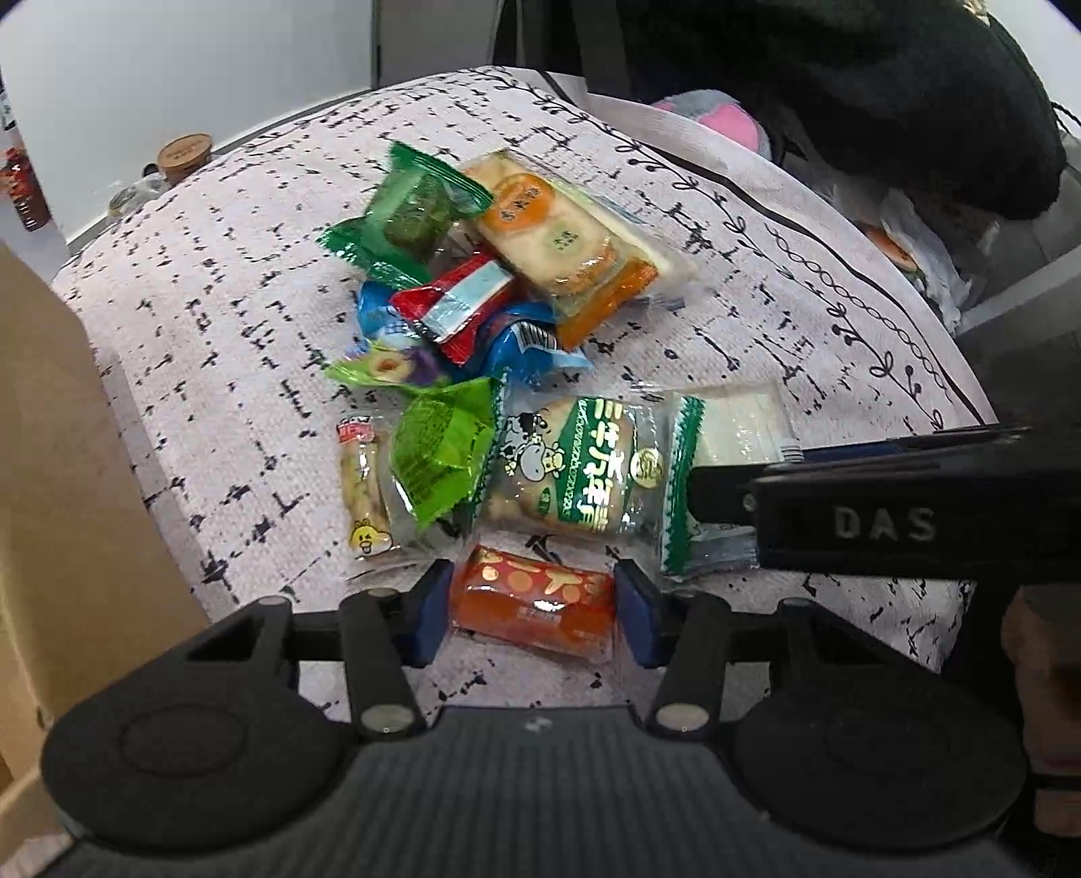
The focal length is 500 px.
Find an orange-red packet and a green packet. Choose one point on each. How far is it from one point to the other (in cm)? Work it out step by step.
Orange-red packet: pixel (527, 602), depth ≈ 14.3 cm
Green packet: pixel (422, 196), depth ≈ 17.1 cm
Offset across the image ≈ 14.7 cm
Depth offset = 17.1 - 14.3 = 2.8 cm
Total distance = √(offset across the image² + depth offset²) = √(14.7² + 2.8²) = 15.0 cm
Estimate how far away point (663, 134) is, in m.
0.287
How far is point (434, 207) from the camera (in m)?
0.174
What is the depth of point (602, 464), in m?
0.164
